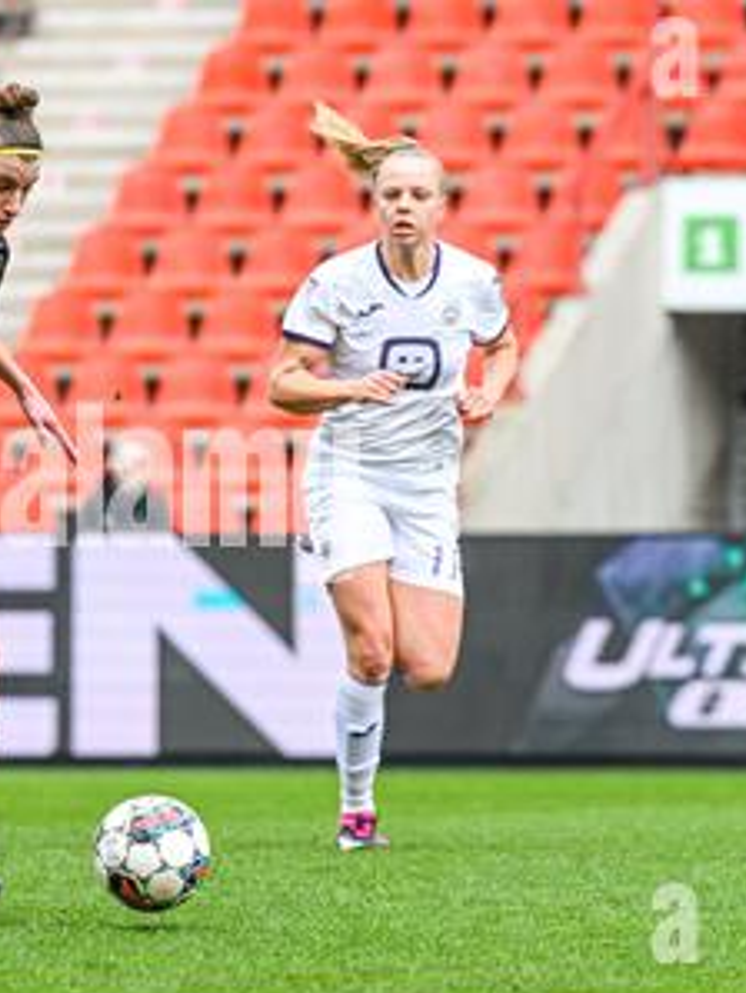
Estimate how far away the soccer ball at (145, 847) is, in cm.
885.9
